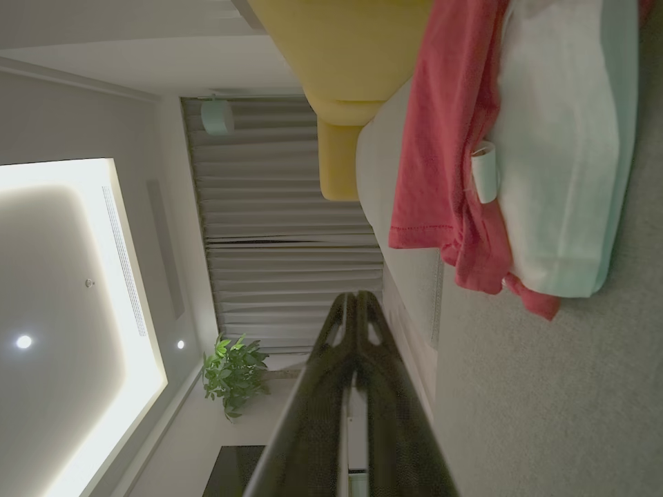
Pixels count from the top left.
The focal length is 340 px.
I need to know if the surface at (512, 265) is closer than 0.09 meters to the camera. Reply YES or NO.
NO.
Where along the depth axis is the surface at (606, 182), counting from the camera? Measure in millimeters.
134
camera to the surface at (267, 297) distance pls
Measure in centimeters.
406.7
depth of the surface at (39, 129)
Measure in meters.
2.191
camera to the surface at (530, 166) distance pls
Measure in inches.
6.2
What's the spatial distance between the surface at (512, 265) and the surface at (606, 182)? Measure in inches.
2.3
